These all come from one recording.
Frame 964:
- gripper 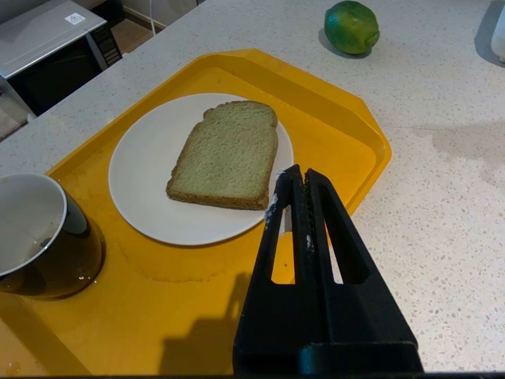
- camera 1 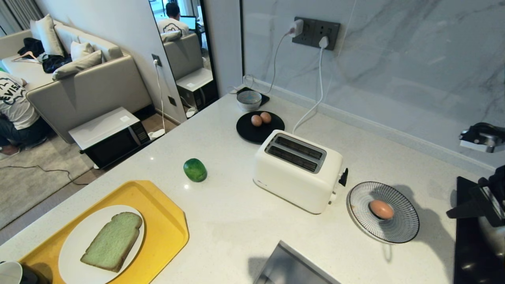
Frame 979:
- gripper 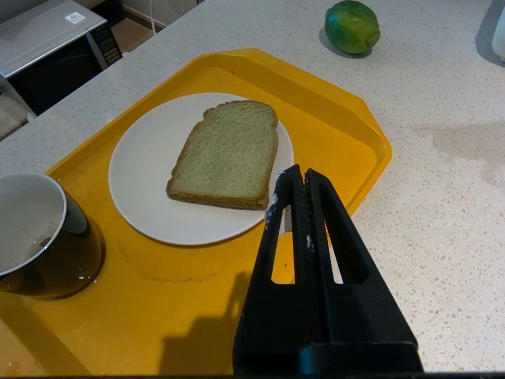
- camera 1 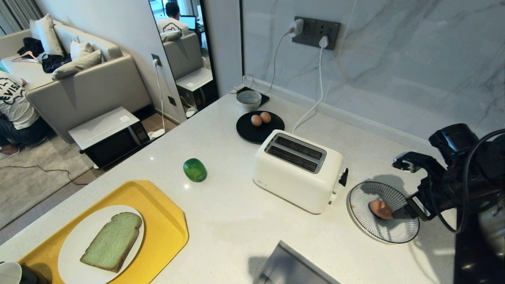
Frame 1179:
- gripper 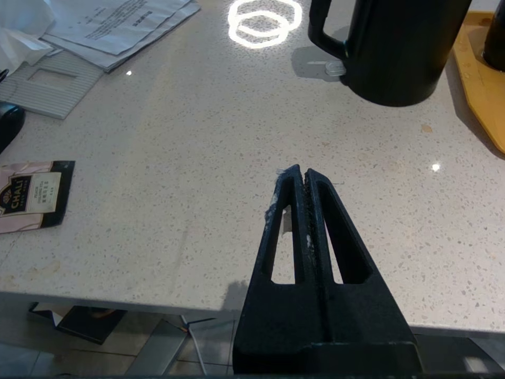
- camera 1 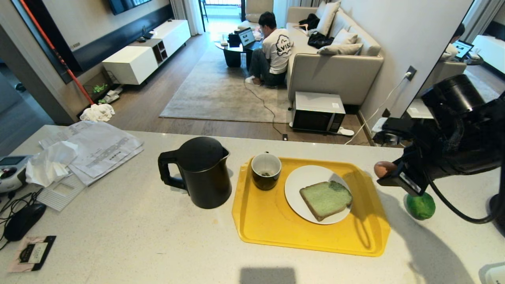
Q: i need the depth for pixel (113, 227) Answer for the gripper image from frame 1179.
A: 36.9 cm
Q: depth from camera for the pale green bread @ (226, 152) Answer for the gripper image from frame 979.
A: 36.9 cm
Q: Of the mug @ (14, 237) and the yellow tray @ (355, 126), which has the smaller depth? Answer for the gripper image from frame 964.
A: the mug
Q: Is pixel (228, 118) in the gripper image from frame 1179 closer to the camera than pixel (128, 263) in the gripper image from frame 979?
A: no
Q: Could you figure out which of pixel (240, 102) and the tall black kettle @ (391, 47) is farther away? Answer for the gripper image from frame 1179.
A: pixel (240, 102)
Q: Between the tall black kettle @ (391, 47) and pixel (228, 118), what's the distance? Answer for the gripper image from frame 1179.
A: 21.3 cm
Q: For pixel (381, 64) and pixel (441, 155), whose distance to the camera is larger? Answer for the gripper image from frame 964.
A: pixel (381, 64)
